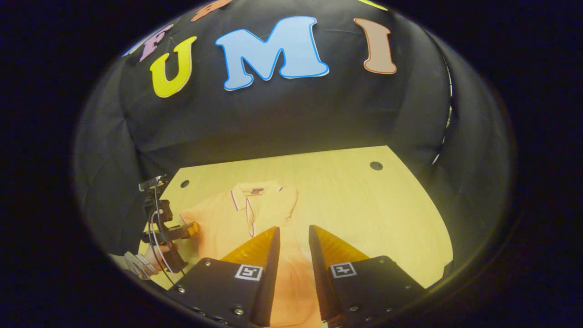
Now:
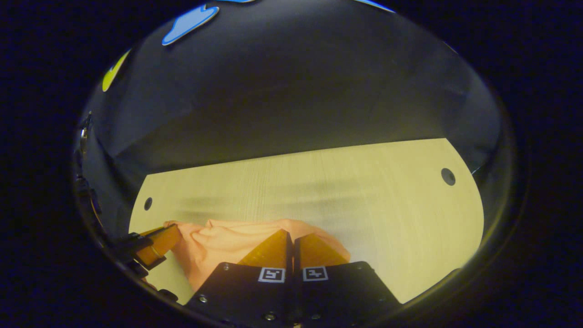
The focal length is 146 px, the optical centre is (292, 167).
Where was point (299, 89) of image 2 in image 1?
[292, 117]
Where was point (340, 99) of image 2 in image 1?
[311, 121]
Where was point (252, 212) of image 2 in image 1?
[264, 179]
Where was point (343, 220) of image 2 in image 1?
[314, 182]
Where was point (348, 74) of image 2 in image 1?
[314, 109]
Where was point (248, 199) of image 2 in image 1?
[262, 174]
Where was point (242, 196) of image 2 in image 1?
[258, 172]
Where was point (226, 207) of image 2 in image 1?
[248, 178]
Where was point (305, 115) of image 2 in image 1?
[295, 129]
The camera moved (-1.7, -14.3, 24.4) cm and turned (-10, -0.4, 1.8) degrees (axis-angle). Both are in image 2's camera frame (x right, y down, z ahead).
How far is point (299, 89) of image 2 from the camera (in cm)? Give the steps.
In image 1: (292, 117)
Lens distortion: too large to triangulate
Estimated depth ≈ 19.9 cm
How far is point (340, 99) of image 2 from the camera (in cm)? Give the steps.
In image 1: (311, 121)
Lens distortion: too large to triangulate
Estimated depth ≈ 21.4 cm
